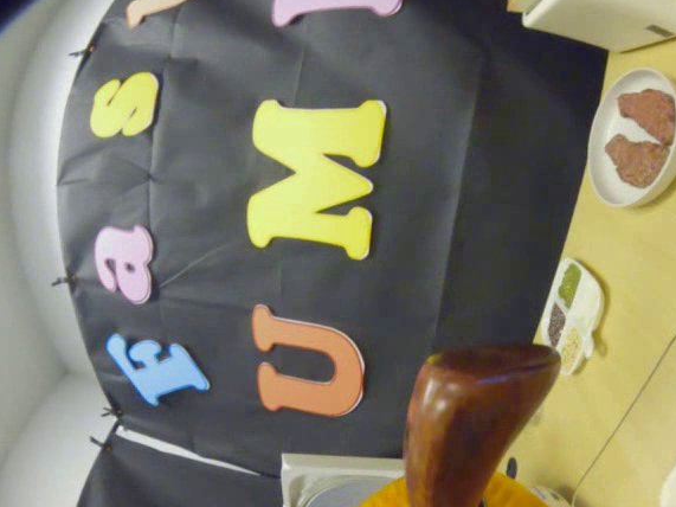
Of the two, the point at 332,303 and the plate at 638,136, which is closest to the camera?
The plate at 638,136
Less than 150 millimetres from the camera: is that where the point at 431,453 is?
Yes
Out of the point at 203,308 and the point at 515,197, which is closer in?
The point at 515,197
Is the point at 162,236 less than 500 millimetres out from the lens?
No
